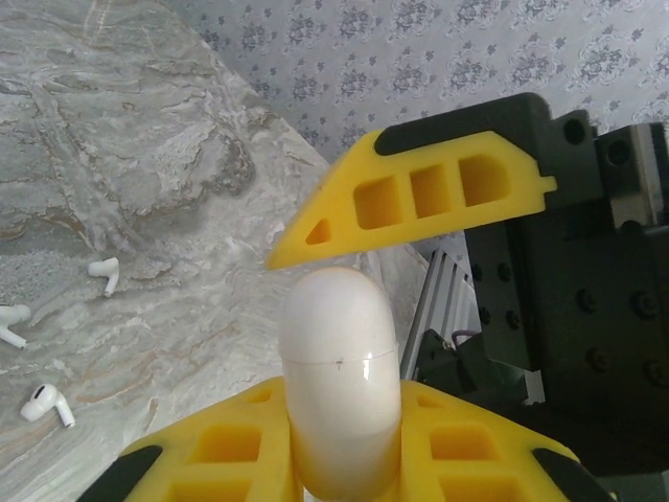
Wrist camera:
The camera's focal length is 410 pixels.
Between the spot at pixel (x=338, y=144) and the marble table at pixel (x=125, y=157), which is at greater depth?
the spot at pixel (x=338, y=144)
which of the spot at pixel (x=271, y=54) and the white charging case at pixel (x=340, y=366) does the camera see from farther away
the spot at pixel (x=271, y=54)
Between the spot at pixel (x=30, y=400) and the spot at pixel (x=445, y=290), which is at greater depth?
the spot at pixel (x=445, y=290)
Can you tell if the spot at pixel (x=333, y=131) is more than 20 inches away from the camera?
yes
